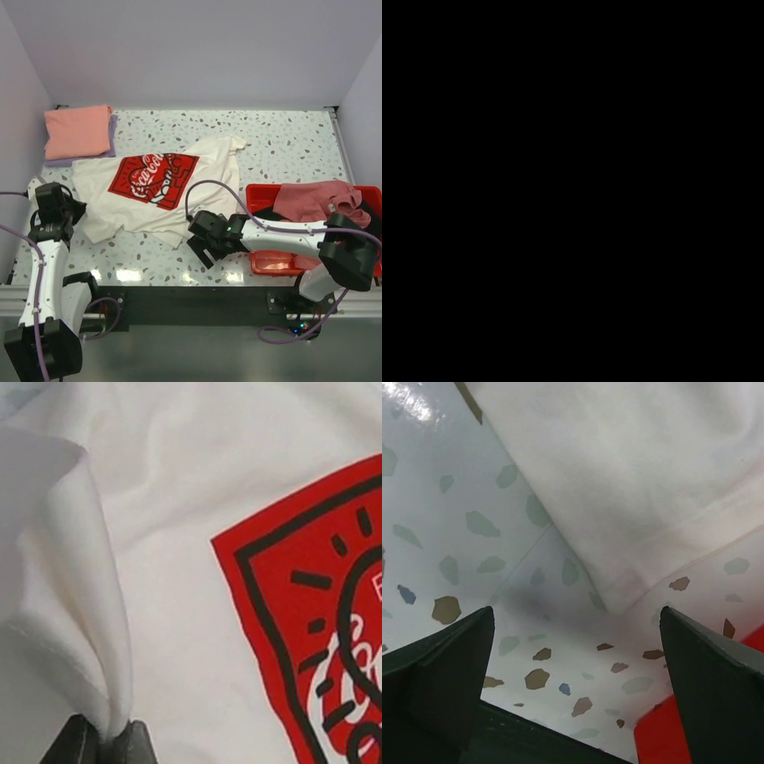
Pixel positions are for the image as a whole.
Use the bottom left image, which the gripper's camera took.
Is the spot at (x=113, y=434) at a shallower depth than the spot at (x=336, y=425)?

yes

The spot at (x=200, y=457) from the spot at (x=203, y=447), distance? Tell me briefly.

It's about 0.005 m.

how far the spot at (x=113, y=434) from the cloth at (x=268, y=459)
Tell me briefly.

My estimate is 0.078 m.

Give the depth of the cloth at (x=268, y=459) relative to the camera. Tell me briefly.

Estimated at 0.291 m.

